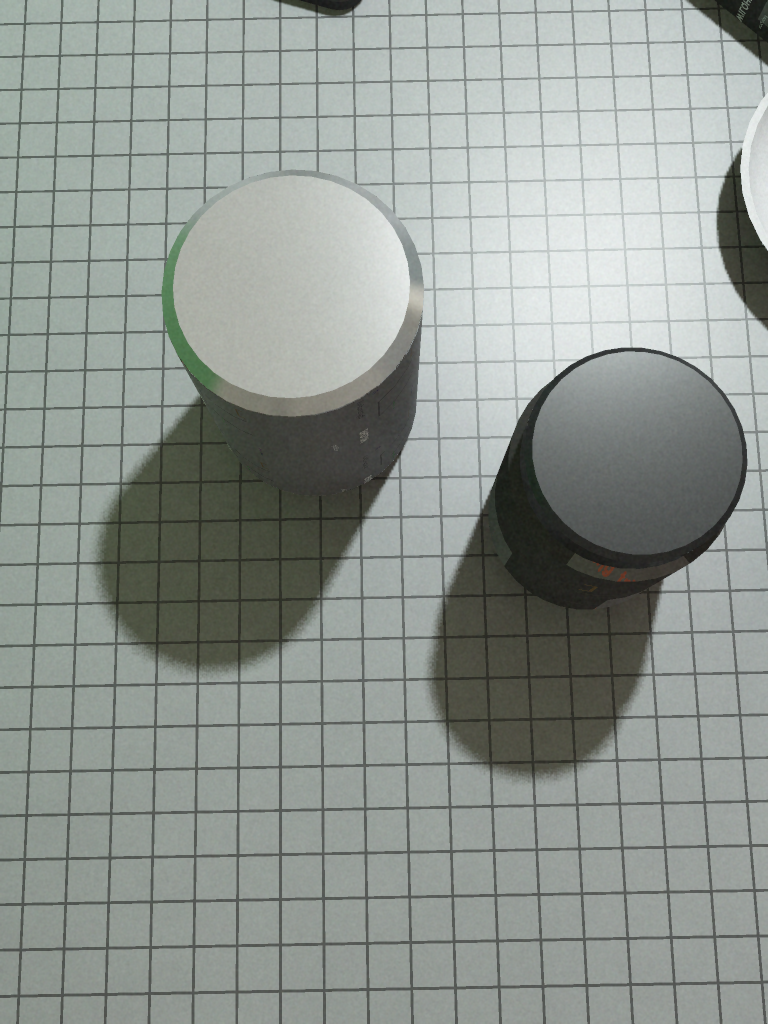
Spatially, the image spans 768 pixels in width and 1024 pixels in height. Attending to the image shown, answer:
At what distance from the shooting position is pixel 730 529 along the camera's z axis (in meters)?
0.406

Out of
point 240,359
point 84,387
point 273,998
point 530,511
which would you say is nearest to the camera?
point 240,359

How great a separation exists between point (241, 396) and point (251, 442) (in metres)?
0.043

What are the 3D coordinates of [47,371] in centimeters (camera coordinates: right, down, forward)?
(-12.7, -5.3, 42.0)

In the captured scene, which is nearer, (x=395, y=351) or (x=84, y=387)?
(x=395, y=351)

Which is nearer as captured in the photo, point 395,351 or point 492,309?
point 395,351

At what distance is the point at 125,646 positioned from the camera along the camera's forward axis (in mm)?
399

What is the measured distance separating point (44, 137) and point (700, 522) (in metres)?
0.299

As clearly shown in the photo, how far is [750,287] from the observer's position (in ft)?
1.394

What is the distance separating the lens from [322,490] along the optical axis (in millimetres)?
397

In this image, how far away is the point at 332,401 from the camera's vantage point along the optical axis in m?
0.305

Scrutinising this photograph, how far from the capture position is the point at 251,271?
0.310 meters

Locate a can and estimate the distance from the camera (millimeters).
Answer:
(300,327), 307 millimeters

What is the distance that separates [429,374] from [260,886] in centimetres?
19.4

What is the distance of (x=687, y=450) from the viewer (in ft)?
1.024

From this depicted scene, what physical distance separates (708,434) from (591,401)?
0.111 feet

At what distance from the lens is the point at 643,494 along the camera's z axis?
0.310m

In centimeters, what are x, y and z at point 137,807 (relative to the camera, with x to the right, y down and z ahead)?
(-8.6, 10.3, 38.8)
